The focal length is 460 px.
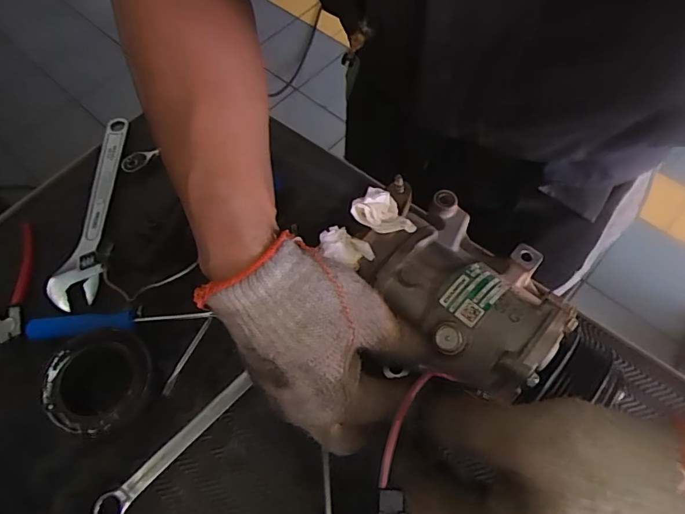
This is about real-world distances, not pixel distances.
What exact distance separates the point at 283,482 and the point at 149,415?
0.423ft

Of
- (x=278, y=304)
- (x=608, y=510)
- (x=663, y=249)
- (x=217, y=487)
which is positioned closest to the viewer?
(x=608, y=510)

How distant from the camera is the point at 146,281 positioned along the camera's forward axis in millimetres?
453

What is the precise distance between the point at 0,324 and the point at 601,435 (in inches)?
19.44

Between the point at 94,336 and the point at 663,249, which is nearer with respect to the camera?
the point at 94,336

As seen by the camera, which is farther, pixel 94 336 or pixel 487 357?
pixel 94 336

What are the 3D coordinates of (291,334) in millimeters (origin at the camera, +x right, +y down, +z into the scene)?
(-28, 42, 253)

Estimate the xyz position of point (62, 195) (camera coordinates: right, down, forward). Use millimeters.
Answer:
(-319, -70, 526)

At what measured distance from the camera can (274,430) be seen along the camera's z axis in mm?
397

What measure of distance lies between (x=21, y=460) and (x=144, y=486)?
133mm

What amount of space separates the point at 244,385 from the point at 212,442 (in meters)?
0.052

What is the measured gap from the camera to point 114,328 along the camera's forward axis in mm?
419

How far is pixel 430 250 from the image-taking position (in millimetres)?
350

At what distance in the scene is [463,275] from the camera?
318 millimetres

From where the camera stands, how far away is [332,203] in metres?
0.511

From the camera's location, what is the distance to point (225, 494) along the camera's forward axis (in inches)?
14.90

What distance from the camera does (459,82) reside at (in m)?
0.275

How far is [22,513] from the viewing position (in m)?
0.367

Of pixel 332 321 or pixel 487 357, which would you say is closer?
pixel 332 321

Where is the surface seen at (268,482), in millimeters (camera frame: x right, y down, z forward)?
(-62, 187, 382)

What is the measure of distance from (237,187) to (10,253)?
1.238 feet

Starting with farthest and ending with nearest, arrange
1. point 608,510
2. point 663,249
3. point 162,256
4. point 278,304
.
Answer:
point 663,249 → point 162,256 → point 278,304 → point 608,510

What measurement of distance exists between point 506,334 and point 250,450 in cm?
23.7
